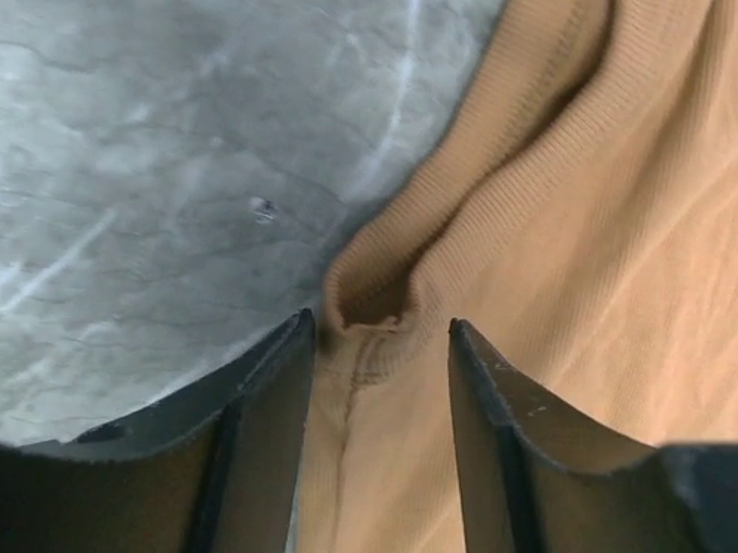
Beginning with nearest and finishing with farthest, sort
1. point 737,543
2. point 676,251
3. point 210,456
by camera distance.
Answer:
point 737,543, point 210,456, point 676,251

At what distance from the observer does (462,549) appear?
9.41 inches

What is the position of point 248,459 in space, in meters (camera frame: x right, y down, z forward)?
(-0.018, 0.027, 0.088)

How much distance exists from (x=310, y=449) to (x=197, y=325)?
0.195 ft

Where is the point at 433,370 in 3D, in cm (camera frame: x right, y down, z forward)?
(2.1, 3.1, 19.2)

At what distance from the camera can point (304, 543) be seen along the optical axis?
201 millimetres

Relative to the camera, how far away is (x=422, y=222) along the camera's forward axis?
16.3 centimetres

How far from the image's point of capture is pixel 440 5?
0.459ft

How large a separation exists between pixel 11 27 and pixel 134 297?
62 mm

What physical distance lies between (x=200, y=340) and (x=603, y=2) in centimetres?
13.9

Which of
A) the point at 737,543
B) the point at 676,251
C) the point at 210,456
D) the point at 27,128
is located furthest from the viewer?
the point at 676,251

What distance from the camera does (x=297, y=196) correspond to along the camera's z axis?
0.148 metres

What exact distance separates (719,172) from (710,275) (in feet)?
0.185

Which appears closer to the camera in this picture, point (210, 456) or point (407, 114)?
point (210, 456)

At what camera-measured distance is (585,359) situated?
0.732ft

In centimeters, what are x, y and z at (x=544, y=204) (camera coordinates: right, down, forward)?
(5.4, -2.2, 17.7)

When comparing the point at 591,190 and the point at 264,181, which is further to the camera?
the point at 591,190

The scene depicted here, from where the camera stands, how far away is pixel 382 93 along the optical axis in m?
0.144

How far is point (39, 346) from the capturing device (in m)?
0.140

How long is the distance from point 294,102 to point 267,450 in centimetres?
7.9

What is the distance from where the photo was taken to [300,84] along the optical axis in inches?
5.36

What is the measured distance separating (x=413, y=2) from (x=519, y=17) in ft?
0.098

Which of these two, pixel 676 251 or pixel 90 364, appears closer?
pixel 90 364
